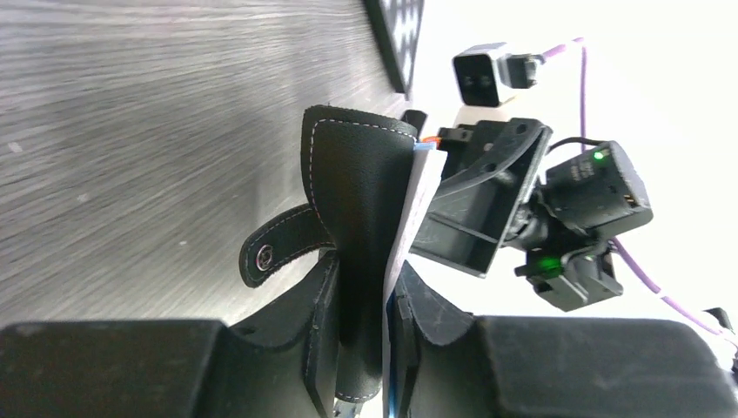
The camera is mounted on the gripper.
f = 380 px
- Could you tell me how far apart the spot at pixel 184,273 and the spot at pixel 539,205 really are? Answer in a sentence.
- Taking depth into account, the spot at pixel 184,273 and the spot at pixel 539,205 are 26.2 centimeters apart.
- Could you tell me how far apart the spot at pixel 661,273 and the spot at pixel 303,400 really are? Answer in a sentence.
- Taking depth into account, the spot at pixel 661,273 and the spot at pixel 303,400 are 88.5 centimeters apart.
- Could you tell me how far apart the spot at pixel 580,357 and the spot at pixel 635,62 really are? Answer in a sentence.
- Taking depth into account, the spot at pixel 580,357 and the spot at pixel 635,62 are 72.9 centimeters apart.
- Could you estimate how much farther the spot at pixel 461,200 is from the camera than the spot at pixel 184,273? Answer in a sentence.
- Depth-wise, the spot at pixel 461,200 exceeds the spot at pixel 184,273 by 4.0 centimeters.
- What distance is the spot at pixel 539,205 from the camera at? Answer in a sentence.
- From where the picture was taken, the spot at pixel 539,205 is about 30.6 centimeters away.
